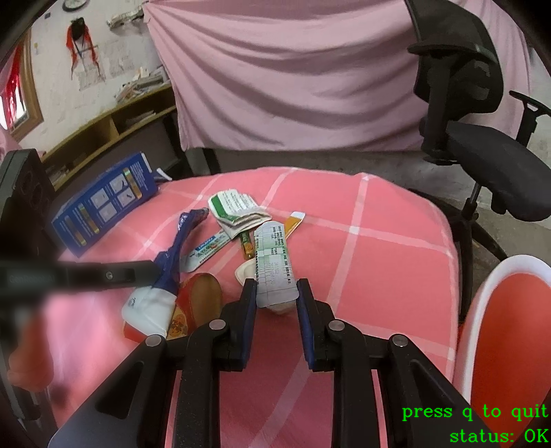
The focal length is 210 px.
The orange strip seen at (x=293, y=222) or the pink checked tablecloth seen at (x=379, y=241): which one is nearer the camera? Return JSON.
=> {"value": "pink checked tablecloth"}
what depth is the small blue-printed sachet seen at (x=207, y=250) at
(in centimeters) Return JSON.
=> {"value_cm": 20.3}
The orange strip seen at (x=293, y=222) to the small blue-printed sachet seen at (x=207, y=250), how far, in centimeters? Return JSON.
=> {"value_cm": 9.0}
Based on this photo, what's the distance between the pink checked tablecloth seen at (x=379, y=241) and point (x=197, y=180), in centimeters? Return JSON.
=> {"value_cm": 28.5}
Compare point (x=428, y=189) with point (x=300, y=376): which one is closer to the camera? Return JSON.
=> {"value": "point (x=300, y=376)"}
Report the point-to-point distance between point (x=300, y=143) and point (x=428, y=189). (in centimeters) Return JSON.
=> {"value_cm": 70.6}
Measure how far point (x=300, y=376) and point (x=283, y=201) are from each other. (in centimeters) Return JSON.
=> {"value_cm": 18.4}
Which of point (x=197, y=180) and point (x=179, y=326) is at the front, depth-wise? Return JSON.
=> {"value": "point (x=179, y=326)"}
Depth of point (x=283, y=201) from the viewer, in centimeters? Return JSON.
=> {"value_cm": 24.3}
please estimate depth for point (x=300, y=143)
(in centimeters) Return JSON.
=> {"value_cm": 93.8}
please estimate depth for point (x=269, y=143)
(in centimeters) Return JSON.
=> {"value_cm": 99.3}
